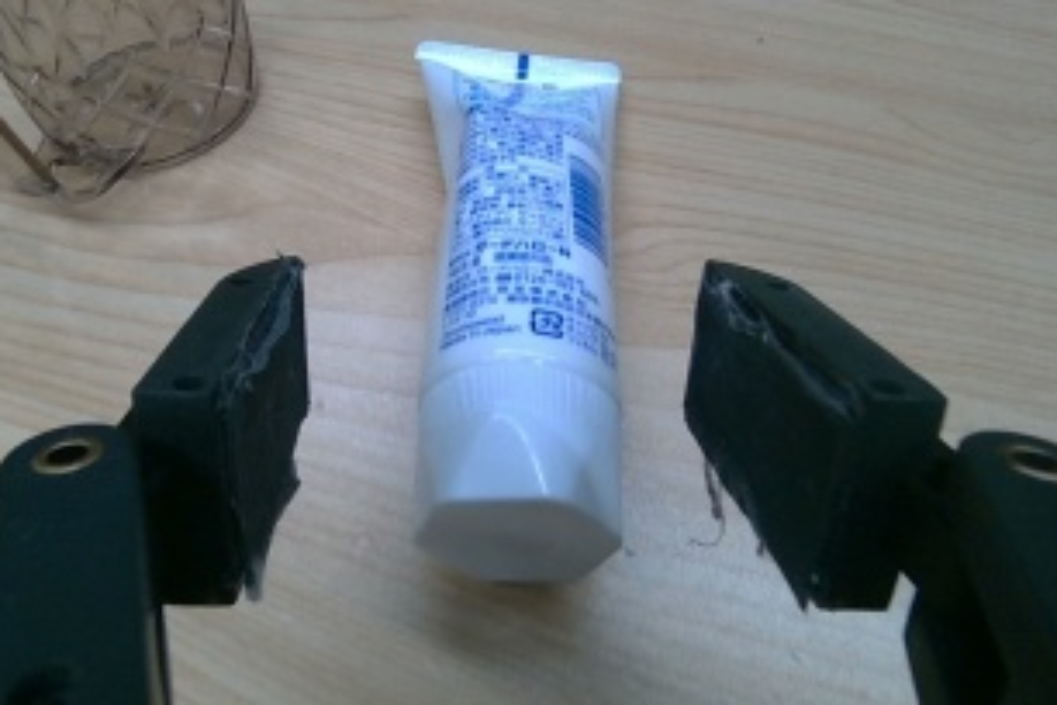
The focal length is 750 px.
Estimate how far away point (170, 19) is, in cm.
19.6
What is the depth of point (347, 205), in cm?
21.2
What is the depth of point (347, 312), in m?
0.190
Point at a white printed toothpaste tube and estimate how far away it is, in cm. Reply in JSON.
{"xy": [516, 409], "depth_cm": 12.7}
